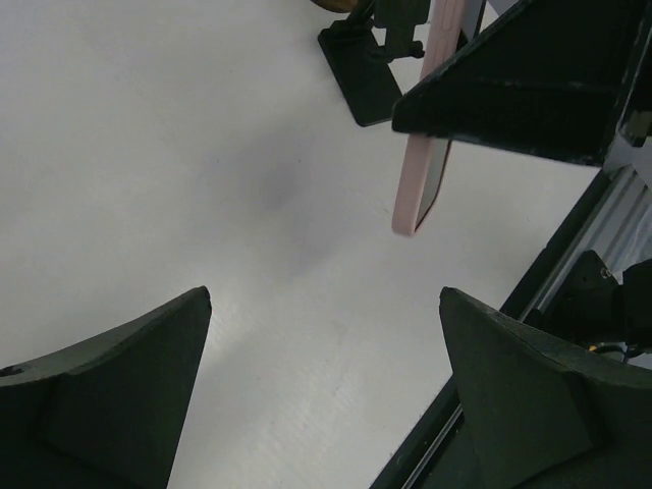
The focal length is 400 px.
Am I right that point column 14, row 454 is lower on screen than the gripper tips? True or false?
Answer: True.
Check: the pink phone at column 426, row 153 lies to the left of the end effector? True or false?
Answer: False
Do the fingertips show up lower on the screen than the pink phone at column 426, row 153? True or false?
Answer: True.
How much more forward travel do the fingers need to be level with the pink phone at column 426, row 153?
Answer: Something like 6.4 cm.
